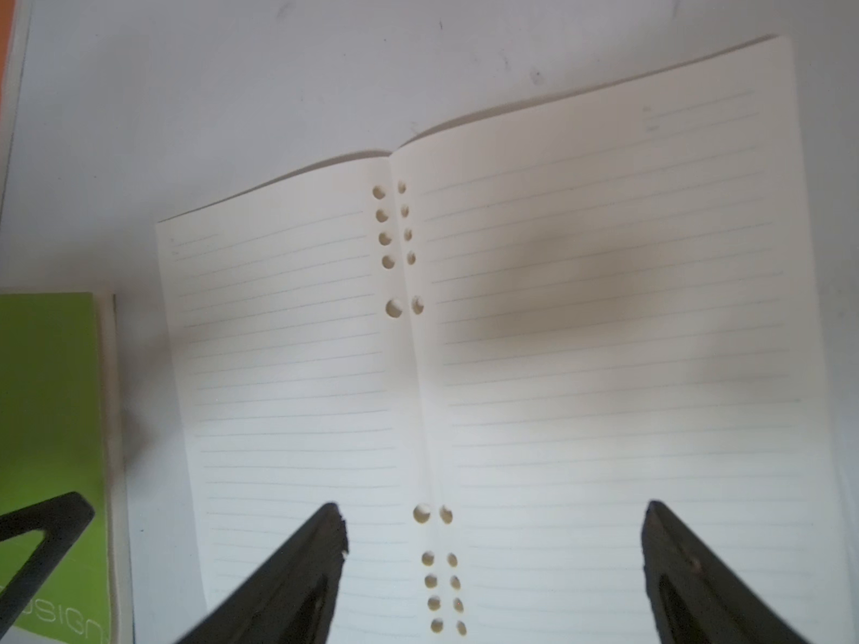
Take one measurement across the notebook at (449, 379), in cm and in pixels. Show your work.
Real span: about 29.8 cm
Opposite edges: (180, 408), (821, 341)
Span in pixels = sqrt((821 - 180)^2 + (408 - 341)^2) = 644 px
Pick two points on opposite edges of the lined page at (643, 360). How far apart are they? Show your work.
Real span: about 15.2 cm
Opposite edges: (421, 384), (820, 342)
Span in pixels = sqrt((820 - 421)^2 + (384 - 342)^2) = 401 px
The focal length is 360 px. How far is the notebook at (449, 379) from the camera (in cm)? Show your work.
Depth = focal length * real span / span in pixels = 360 * 29.8 / 644 = 16.7 cm
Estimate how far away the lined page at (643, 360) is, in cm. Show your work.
Depth = focal length * real span / span in pixels = 360 * 15.2 / 401 = 13.6 cm
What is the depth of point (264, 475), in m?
0.189
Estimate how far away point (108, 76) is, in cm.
20.9
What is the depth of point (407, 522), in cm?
16.9
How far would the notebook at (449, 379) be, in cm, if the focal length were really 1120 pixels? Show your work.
Depth = focal length * real span / span in pixels = 1120 * 29.8 / 644 = 51.8 cm
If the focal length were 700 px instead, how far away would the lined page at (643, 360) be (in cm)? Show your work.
Depth = focal length * real span / span in pixels = 700 * 15.2 / 401 = 26.5 cm
